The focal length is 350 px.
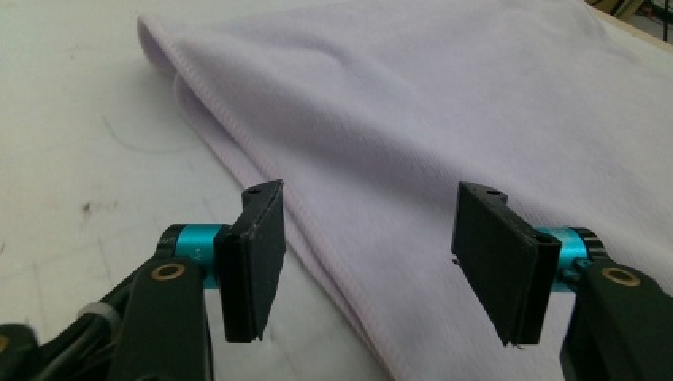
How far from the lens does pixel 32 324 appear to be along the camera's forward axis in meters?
0.106

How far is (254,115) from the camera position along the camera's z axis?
17.1cm

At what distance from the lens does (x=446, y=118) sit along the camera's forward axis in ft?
0.681

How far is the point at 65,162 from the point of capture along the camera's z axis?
0.146 metres

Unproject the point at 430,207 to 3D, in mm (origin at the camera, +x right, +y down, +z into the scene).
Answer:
(42, 8, 155)

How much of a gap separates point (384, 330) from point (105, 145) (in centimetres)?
14.5

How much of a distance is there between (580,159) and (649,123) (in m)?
0.094

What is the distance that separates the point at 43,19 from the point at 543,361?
1.013 ft

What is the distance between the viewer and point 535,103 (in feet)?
0.785

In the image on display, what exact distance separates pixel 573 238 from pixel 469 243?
0.078 ft

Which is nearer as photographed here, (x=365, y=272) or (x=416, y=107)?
(x=365, y=272)

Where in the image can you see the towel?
(413, 102)

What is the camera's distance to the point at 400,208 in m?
0.153

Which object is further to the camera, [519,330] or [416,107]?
[416,107]

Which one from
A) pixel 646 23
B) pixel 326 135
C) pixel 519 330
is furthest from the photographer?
pixel 646 23

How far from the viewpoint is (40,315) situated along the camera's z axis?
108 millimetres

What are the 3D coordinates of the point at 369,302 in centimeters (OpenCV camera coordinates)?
(1.0, 3.4, 10.5)

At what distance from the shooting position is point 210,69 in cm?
17.5
